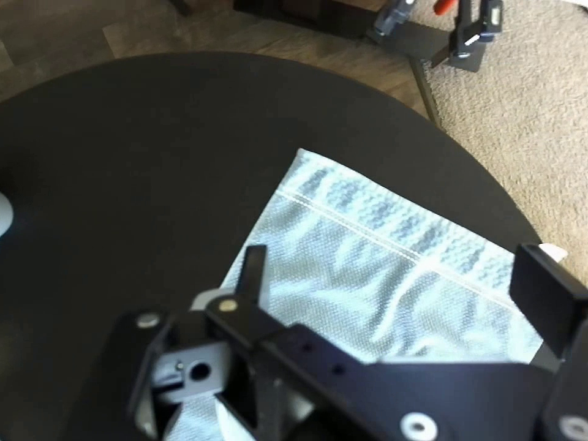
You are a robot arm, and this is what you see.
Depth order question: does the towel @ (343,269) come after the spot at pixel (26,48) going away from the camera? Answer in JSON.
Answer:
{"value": false}
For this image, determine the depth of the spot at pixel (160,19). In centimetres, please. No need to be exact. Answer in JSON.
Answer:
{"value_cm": 124}
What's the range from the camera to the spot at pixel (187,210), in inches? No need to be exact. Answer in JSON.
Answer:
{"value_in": 22}
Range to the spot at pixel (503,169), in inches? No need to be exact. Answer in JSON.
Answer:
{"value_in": 51}
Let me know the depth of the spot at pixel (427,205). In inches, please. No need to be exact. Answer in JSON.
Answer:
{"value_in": 22}
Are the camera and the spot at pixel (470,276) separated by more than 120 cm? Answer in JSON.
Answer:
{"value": false}
